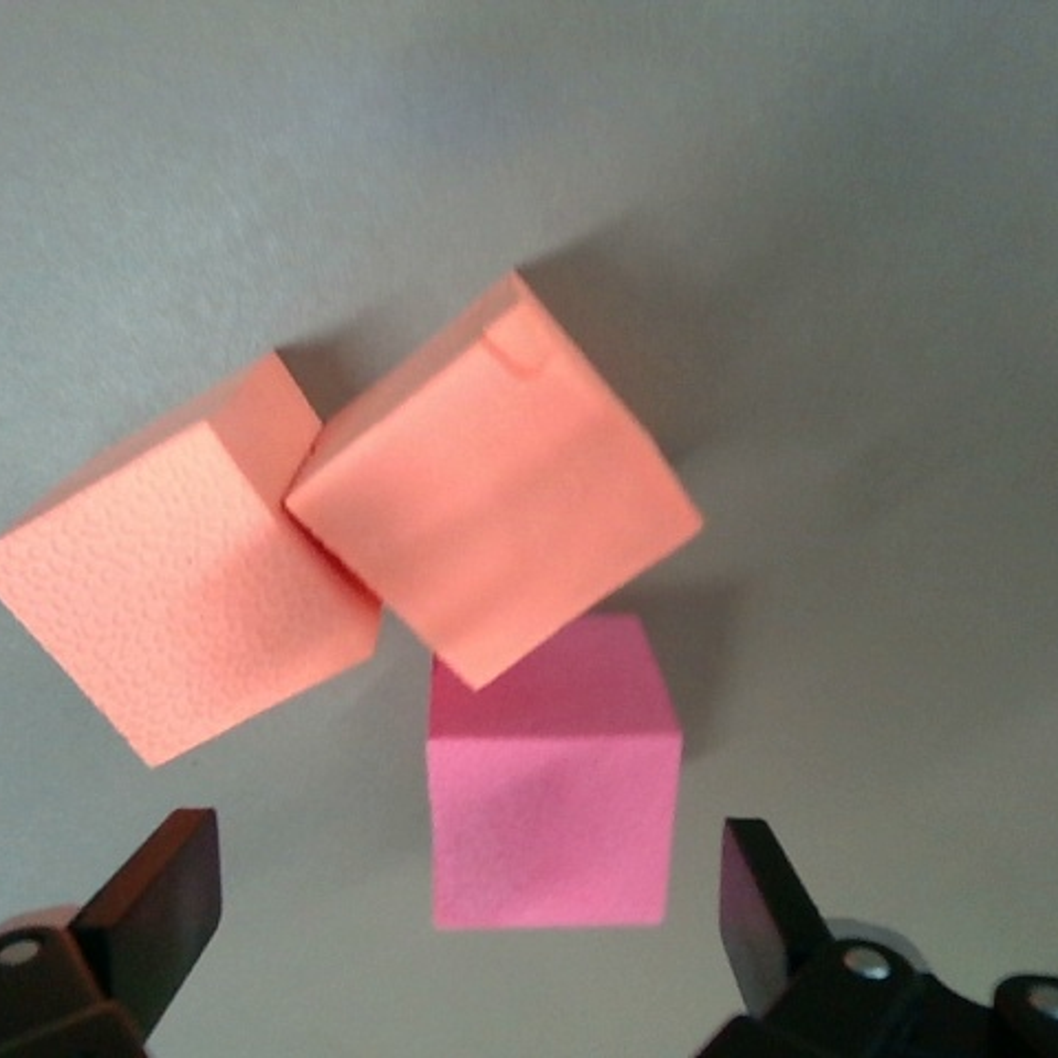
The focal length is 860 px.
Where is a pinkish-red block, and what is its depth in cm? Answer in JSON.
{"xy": [554, 761], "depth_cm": 19.9}
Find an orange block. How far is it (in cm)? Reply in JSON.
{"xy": [486, 486], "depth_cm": 16.8}
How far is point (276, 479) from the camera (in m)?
0.177
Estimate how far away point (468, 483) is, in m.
0.168
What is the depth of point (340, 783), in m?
0.268
